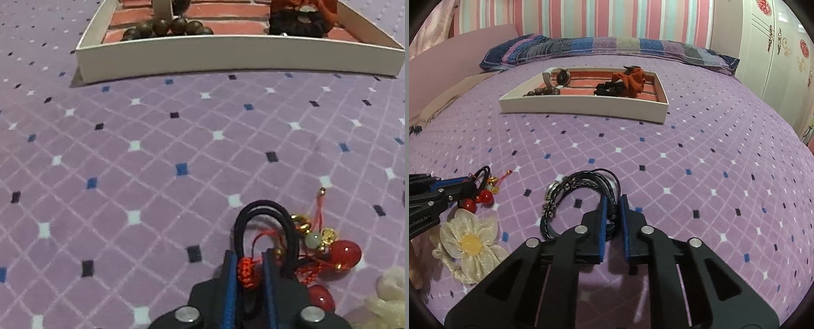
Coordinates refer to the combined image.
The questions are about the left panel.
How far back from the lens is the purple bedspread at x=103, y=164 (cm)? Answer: roughly 17.2 centimeters
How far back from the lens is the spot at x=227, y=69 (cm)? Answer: roughly 25.1 centimeters
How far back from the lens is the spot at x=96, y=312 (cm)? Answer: roughly 11.3 centimeters
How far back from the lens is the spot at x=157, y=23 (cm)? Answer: roughly 29.2 centimeters
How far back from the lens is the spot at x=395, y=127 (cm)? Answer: roughly 19.8 centimeters
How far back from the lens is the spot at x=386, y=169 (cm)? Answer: roughly 16.6 centimeters
